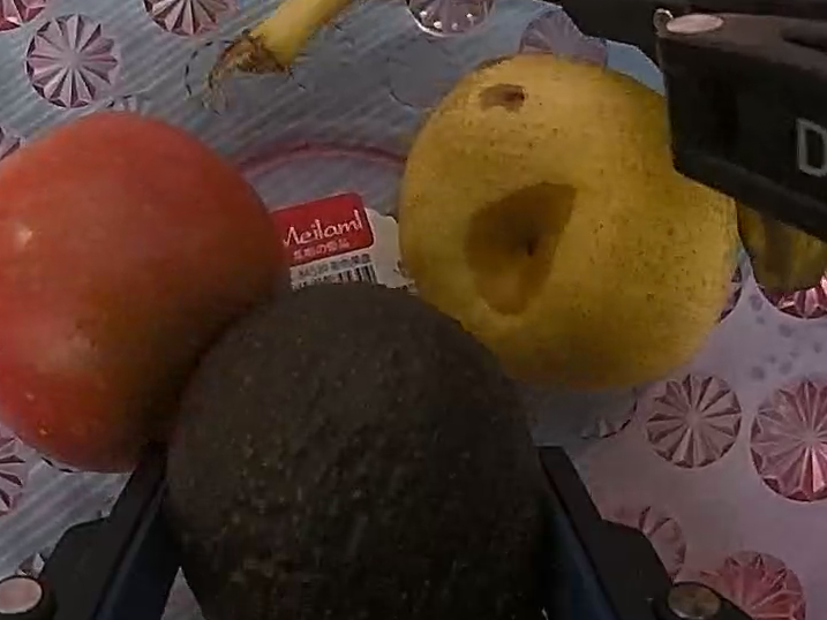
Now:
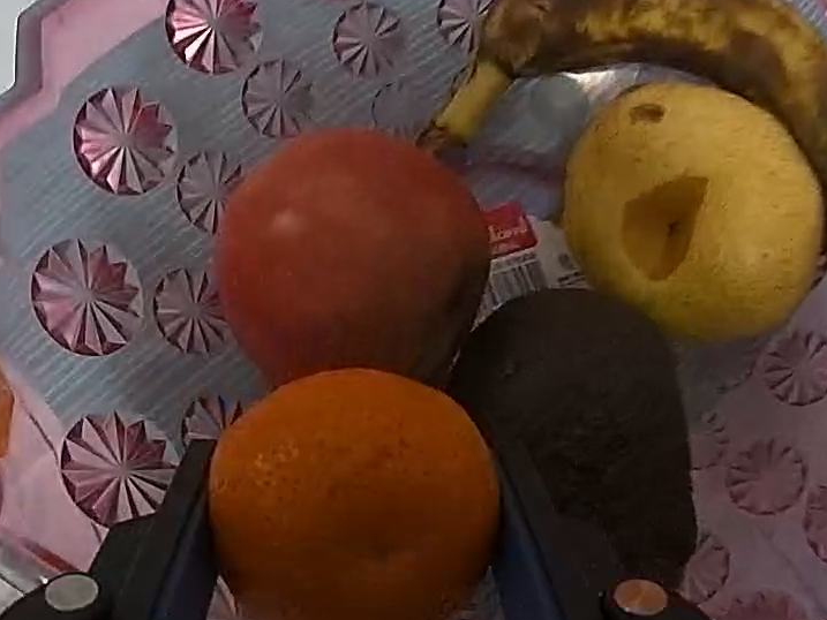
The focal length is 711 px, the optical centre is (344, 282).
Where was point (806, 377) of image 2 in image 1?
[698, 432]
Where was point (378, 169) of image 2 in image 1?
[128, 160]
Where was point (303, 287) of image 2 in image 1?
[24, 310]
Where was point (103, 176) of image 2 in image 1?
out of view
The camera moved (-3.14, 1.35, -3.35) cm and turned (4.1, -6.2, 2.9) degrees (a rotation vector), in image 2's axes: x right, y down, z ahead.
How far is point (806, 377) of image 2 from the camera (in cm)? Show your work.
In image 1: (698, 432)
Lens distortion: too large to triangulate
Estimated depth ≈ 16.8 cm
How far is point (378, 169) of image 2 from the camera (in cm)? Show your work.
In image 1: (128, 160)
Lens distortion: too large to triangulate
Estimated depth ≈ 15.0 cm
